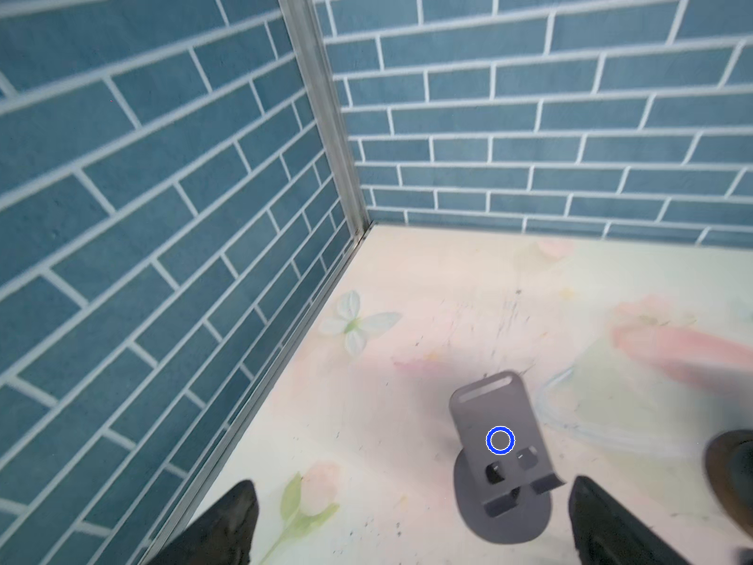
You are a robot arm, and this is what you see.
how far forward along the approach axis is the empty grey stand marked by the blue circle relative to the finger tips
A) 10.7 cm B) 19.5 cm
A) 10.7 cm
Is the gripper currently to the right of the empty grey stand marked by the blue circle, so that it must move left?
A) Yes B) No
B) No
